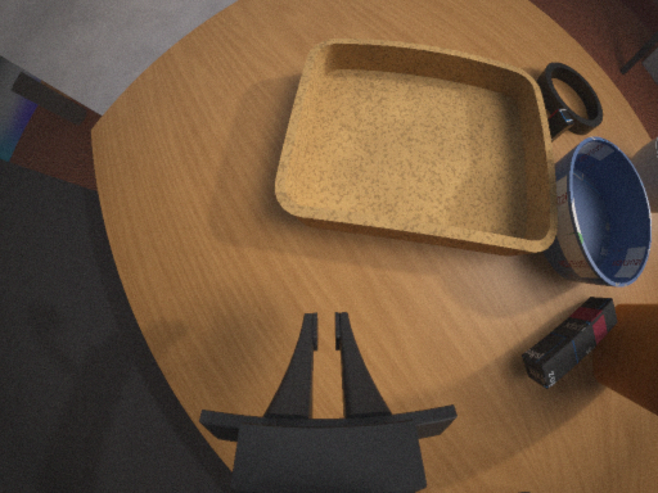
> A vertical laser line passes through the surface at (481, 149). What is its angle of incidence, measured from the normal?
0°
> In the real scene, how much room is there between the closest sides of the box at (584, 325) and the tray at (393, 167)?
3.5 inches
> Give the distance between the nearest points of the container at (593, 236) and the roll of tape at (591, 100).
1.7 inches
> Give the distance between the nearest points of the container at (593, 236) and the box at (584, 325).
0.6 inches
